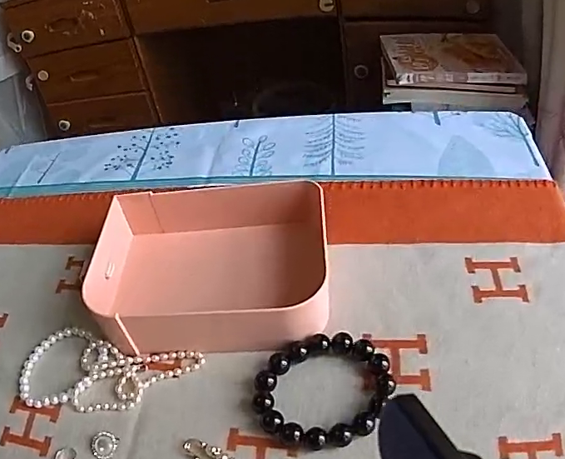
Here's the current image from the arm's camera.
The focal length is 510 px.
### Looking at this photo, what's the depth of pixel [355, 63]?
111.9 cm

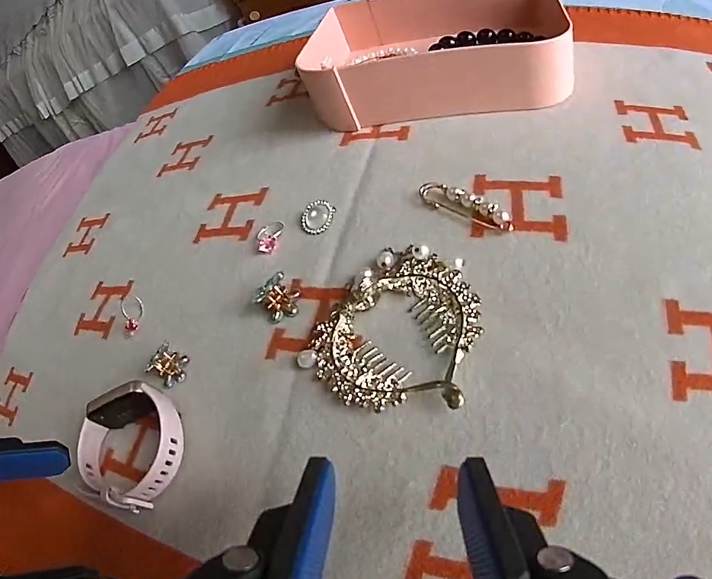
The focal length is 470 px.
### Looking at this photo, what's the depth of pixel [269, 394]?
19.9 cm

